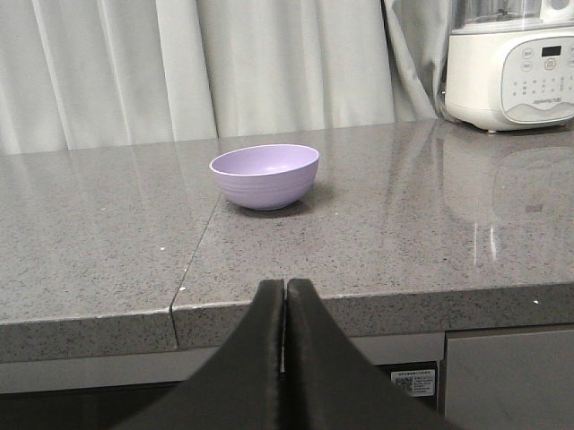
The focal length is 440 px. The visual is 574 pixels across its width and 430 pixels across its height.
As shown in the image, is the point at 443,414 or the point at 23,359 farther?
the point at 443,414

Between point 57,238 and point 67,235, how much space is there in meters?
0.011

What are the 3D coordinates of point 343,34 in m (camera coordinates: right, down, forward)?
(0.115, -0.335, 0.901)

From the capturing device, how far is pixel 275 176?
481 millimetres

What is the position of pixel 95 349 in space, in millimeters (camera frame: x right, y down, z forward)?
(-156, 122, 371)

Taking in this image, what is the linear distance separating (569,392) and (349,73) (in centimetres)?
69.2

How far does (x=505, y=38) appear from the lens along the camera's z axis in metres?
0.702

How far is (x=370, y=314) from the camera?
1.179 feet

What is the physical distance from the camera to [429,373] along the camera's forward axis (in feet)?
1.322

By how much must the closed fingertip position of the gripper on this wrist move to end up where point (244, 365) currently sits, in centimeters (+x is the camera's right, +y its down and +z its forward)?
(-0.7, -0.2, -4.4)

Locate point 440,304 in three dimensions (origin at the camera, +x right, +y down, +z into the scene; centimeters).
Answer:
(12.3, 8.2, 35.5)

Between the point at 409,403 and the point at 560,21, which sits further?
the point at 560,21

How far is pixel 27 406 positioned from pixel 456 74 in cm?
79.2

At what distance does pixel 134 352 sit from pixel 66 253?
16.1 centimetres

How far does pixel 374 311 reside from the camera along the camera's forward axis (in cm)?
35.8

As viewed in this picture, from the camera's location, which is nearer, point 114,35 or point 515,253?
point 515,253

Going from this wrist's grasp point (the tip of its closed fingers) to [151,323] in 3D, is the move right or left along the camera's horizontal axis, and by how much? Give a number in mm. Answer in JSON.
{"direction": "left", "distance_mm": 108}

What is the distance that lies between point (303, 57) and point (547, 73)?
17.28 inches

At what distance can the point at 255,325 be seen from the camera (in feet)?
0.299

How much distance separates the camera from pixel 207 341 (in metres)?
0.369

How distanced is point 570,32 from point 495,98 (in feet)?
0.457

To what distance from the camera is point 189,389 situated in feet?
0.226

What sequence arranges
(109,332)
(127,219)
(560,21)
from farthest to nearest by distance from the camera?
1. (560,21)
2. (127,219)
3. (109,332)

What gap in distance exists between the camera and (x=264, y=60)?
91.6cm

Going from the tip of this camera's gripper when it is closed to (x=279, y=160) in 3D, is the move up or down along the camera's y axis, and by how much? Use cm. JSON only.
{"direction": "up", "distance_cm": 8.4}

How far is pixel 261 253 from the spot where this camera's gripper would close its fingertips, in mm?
314

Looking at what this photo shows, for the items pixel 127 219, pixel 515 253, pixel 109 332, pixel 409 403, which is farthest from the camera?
pixel 127 219
